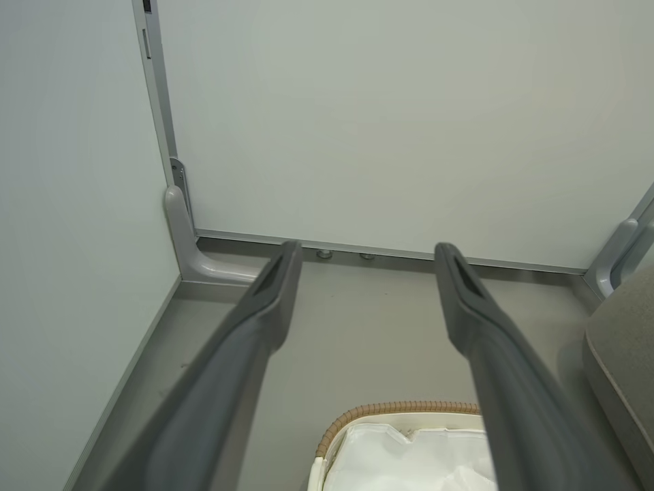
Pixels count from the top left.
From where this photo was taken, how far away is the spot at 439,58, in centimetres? approx. 50.1 cm
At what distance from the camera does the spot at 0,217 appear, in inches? approx. 10.3 in
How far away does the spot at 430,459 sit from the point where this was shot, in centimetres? approx. 42.5 cm
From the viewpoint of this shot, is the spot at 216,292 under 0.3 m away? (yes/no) no
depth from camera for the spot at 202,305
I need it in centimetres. approx. 68.2 cm
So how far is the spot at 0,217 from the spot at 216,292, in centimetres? approx. 46.0 cm
